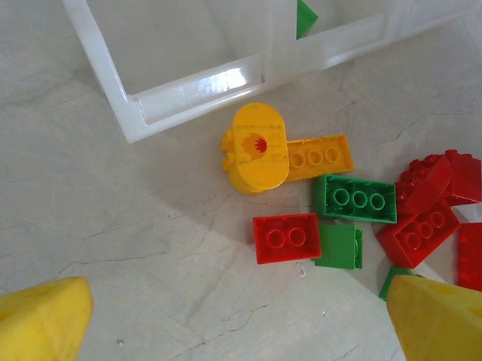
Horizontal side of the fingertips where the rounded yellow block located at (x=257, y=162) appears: right
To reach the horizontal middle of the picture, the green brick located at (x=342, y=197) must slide left.
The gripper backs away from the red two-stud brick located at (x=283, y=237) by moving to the left.
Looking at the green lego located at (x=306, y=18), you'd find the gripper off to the left in this shot.
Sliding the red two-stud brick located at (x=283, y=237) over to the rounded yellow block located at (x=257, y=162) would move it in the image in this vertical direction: up.
